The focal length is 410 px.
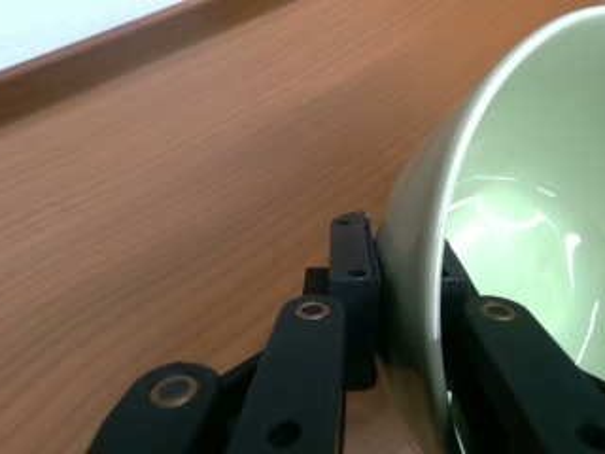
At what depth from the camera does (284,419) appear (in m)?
0.051

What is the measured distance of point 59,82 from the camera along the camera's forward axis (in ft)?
0.407

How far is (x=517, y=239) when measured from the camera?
15.1 centimetres

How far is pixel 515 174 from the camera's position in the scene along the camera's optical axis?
0.149 metres

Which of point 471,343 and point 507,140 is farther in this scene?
point 507,140

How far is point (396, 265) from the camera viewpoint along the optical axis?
3.26 inches

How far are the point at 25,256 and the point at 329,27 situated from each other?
12.5cm

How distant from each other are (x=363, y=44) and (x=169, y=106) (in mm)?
78

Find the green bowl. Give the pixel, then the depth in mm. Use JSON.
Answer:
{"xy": [585, 210], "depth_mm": 151}

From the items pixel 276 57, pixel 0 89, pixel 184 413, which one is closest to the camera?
pixel 184 413

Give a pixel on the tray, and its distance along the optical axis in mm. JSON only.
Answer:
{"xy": [131, 190], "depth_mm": 128}

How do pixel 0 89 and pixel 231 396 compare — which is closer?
pixel 231 396

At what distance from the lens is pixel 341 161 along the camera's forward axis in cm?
14.7

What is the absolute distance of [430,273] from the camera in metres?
0.071

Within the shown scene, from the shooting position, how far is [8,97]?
0.119 meters

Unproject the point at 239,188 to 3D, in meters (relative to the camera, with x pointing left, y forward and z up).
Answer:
(0.020, 0.136, 0.013)

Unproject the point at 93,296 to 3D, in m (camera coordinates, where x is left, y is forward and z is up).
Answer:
(0.058, 0.120, -0.019)

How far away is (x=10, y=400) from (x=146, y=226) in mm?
55

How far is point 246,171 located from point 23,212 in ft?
0.205
